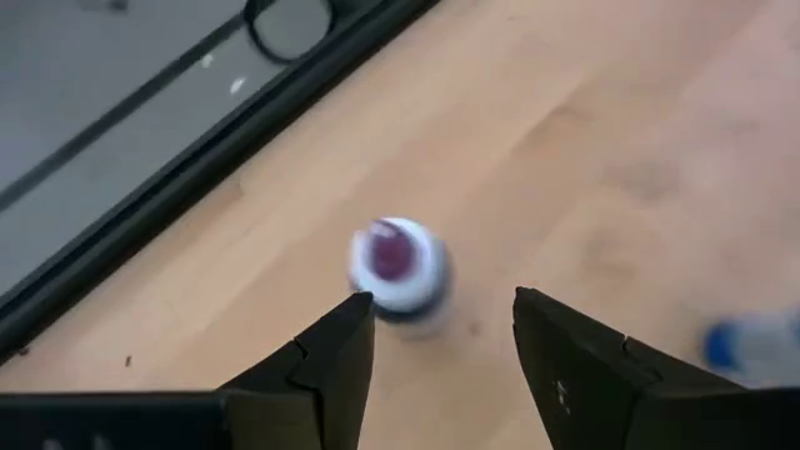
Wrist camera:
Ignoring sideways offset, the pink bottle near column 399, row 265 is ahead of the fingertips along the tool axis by 2.9 cm.
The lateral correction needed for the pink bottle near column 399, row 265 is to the left.
